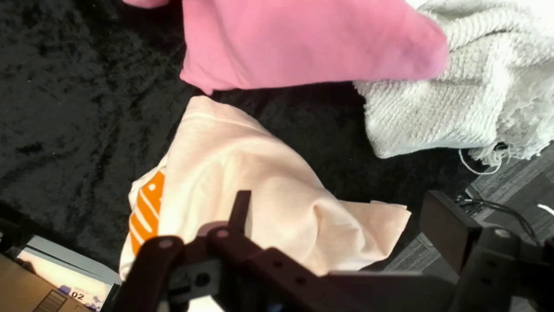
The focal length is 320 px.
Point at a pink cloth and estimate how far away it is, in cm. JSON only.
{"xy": [272, 43], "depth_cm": 17.8}
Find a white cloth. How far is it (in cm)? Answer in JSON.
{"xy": [483, 105], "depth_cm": 23.6}
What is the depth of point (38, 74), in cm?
25.9
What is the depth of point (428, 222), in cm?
15.3
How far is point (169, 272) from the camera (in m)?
0.095
